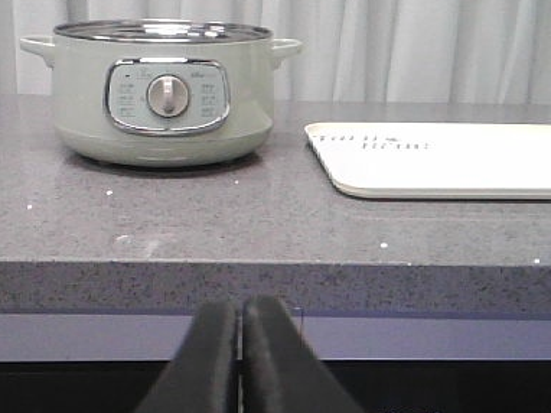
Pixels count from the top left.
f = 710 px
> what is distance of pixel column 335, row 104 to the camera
Pixel column 335, row 104 has a depth from the camera of 1.117 meters.
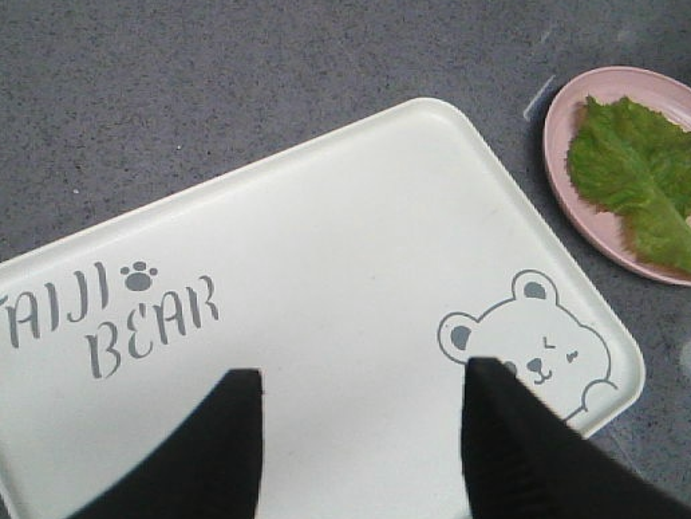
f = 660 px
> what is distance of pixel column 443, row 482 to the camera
Pixel column 443, row 482 has a depth from the camera of 0.403 meters.
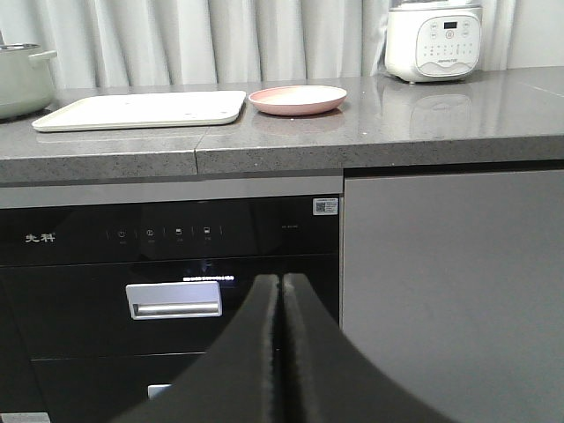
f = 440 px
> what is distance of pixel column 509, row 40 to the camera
Pixel column 509, row 40 has a depth from the camera of 1.191 meters.
